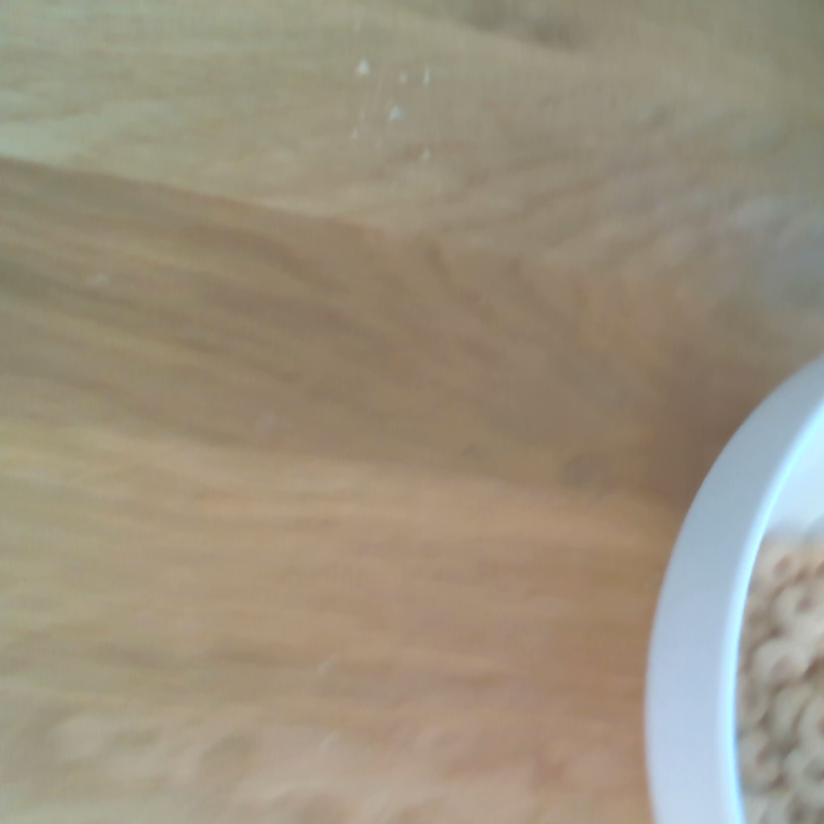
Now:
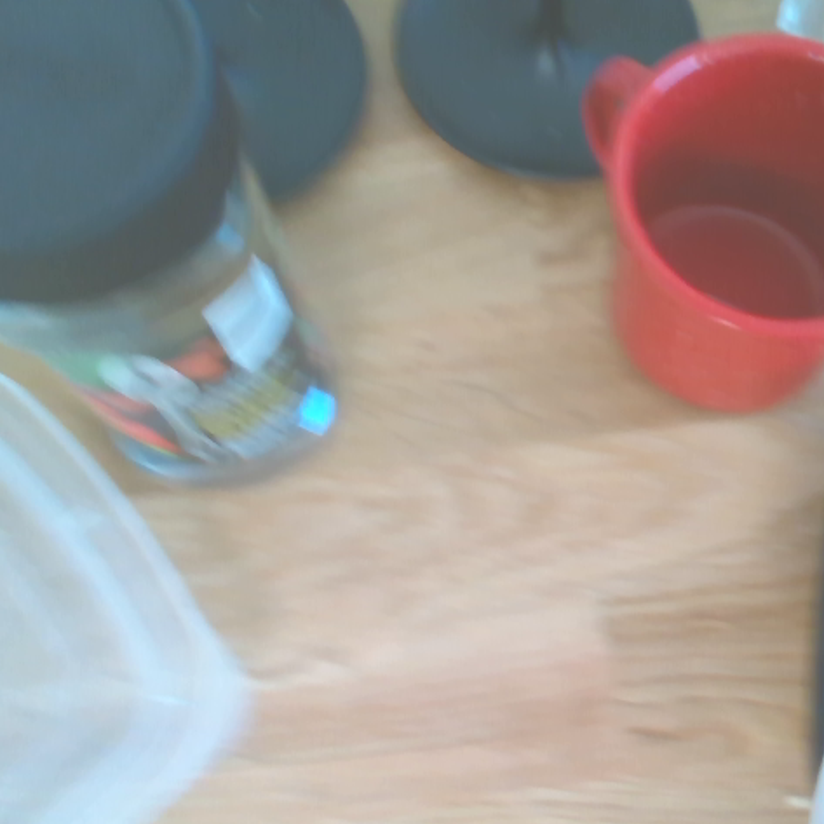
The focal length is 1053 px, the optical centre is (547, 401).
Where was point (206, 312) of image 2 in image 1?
out of view
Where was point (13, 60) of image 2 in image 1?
out of view
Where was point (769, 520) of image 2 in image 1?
out of view
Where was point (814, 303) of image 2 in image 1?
out of view
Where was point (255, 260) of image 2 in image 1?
out of view
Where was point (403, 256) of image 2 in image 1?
out of view
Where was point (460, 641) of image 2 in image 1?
out of view
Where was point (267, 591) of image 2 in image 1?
out of view
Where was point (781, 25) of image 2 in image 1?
out of view
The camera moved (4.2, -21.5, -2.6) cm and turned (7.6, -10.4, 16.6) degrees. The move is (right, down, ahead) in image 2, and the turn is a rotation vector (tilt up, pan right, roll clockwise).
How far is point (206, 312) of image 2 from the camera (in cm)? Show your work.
In image 1: out of view, so can't triangulate
Depth by eye ≈ 21.7 cm
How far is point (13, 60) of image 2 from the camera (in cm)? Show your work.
In image 1: out of view, so can't triangulate
Depth by eye ≈ 18.5 cm
